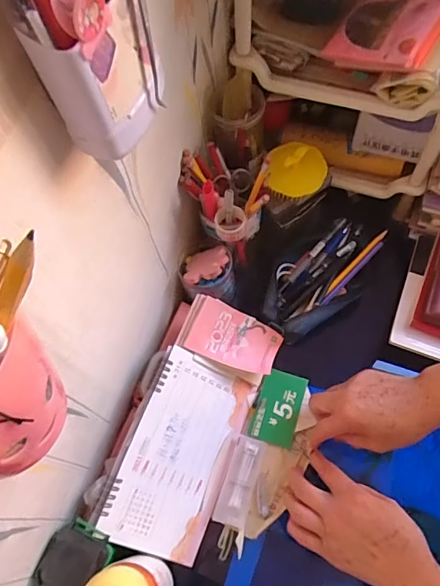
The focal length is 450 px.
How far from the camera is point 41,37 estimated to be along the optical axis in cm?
23.8

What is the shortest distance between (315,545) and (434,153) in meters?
0.480

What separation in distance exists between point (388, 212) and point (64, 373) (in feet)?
1.679

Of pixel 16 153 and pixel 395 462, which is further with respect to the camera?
pixel 395 462

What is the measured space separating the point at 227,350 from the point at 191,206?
0.589 ft

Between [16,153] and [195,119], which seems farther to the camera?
[195,119]

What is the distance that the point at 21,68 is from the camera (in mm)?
265

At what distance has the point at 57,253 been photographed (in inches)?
13.51

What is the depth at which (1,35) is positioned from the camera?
0.248m

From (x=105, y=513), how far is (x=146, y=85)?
0.395 metres

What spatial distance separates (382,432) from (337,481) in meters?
0.079

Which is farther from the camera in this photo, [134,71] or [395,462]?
[395,462]

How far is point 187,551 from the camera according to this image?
1.578ft

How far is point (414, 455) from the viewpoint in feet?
1.704

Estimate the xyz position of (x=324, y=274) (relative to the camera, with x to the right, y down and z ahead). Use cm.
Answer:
(14.0, -1.8, 58.7)

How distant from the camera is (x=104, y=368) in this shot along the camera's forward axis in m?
0.458

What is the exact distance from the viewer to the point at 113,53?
267mm

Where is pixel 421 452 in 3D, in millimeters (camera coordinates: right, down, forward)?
(249, 201, 520)

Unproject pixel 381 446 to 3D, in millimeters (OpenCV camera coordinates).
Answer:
(174, 168, 456)

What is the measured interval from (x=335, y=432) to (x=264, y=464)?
0.337 ft

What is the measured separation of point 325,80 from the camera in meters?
0.539
